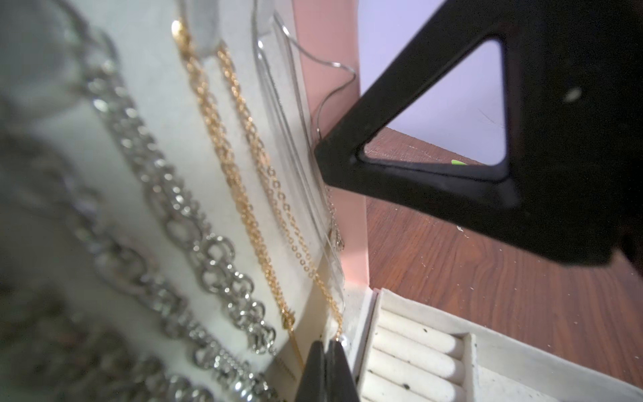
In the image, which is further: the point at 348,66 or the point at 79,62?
the point at 348,66

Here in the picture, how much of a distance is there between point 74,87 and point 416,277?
0.273 m

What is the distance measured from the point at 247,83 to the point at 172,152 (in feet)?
0.092

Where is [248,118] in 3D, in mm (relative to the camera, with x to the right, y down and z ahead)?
(-22, -27, 67)

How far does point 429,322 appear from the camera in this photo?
16.8 cm

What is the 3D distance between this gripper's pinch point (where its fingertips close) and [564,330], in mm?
292

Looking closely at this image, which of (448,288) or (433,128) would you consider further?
(433,128)

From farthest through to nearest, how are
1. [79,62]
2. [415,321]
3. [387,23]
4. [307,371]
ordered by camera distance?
[387,23], [415,321], [307,371], [79,62]

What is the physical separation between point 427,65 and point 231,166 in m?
0.060

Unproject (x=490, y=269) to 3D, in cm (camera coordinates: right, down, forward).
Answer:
(20.3, 6.0, 27.2)

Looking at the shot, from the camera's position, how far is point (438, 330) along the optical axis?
0.170m

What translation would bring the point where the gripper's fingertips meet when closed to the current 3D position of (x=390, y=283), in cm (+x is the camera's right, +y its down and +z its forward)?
(7.4, 1.8, 14.9)

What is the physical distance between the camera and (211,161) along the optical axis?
0.200 feet

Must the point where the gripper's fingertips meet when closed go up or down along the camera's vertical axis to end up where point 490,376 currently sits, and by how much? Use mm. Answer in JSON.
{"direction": "down", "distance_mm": 68}

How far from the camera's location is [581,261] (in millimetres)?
56

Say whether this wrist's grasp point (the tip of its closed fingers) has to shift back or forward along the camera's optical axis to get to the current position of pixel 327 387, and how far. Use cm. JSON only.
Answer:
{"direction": "back", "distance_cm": 1.8}

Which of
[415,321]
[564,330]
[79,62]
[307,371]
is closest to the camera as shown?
[79,62]

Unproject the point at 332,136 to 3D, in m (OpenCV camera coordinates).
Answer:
(0.004, -0.028, 0.084)

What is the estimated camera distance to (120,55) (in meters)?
0.044

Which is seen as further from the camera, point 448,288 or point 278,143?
point 448,288

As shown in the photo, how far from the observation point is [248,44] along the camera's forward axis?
0.063 meters

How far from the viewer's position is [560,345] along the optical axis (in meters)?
0.220

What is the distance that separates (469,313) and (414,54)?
0.822ft

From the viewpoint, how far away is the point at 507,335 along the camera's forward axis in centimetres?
22.1

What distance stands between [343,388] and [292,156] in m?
0.074

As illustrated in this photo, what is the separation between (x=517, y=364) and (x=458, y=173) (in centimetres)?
17.8

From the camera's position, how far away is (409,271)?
25.6 cm
